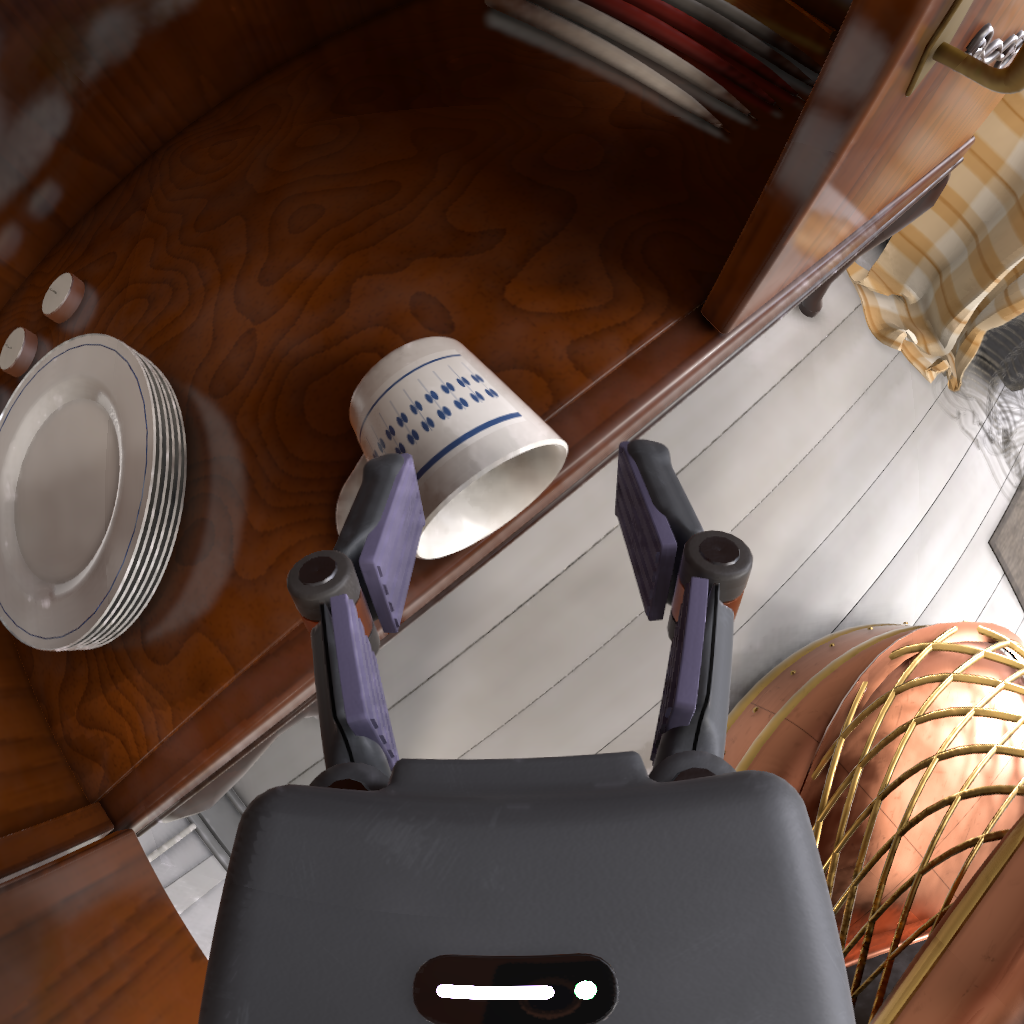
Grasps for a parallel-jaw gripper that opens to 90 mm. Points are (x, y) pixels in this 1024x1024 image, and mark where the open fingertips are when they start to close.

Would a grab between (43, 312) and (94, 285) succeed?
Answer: Yes

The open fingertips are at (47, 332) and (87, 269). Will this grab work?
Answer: Yes

